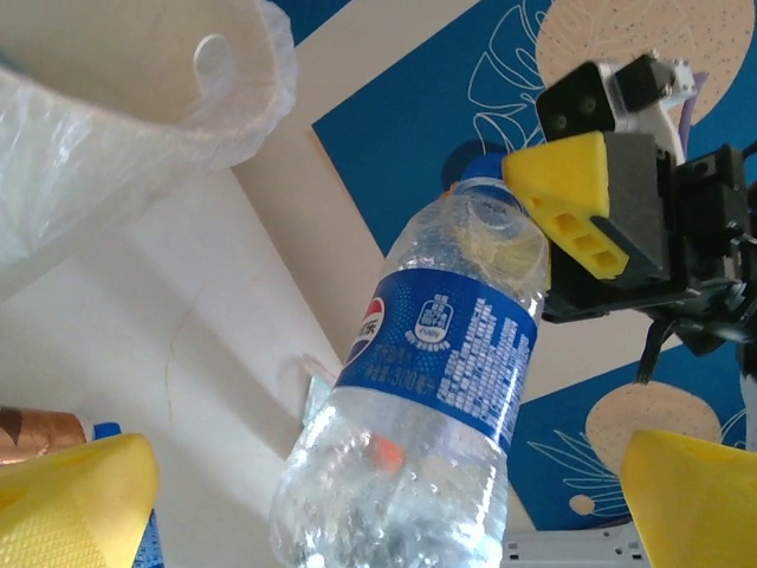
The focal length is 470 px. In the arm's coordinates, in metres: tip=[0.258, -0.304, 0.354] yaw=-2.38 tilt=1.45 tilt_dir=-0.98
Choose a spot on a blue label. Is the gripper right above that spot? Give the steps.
Blue label: at (438, 355)
Where the gripper would land: left of the picture
Gap right in the picture ≈ 0.015 m
Gap up in the picture ≈ 0.036 m
Picture right, in the arm's axes = (cos(yaw), sin(yaw)) = (cos(-2.38), sin(-2.38)) = (-0.724, -0.690)
Picture up, in the arm's axes = (-sin(yaw), cos(yaw)) = (0.690, -0.724)
Move = gap right × picture right + gap up × picture up = 0.015 × (-0.724, -0.690) + 0.036 × (0.690, -0.724) = (0.014, -0.036) m
Target = tip + move = (0.258, -0.304) + (0.014, -0.036) = (0.272, -0.340) m
Distance to move = √(0.014² + (-0.036)²) = 0.039 m
Lined up (within 0.02 m)? 0.039 ≥ 0.02, so no
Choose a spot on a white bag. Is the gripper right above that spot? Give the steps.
White bag: at (118, 118)
Where the gripper would land: left of the picture
Gap right in the picture ≈ -0.080 m (measured parallel to the ground, though from here the point appears right of the landing spot)
Gap up in the picture ≈ 0.077 m
Picture right, in the arm's axes = (cos(yaw), sin(yaw)) = (cos(-2.38), sin(-2.38)) = (-0.724, -0.690)
Picture up, in the arm's axes = (-sin(yaw), cos(yaw)) = (0.690, -0.724)
Move = gap right × picture right + gap up × picture up = -0.080 × (-0.724, -0.690) + 0.077 × (0.690, -0.724) = (0.111, -0.001) m
Target = tip + move = (0.258, -0.304) + (0.111, -0.001) = (0.369, -0.305) m
Distance to move = √(0.111² + (-0.001)²) = 0.111 m
Lined up (within 0.02 m)? 0.111 ≥ 0.02, so no
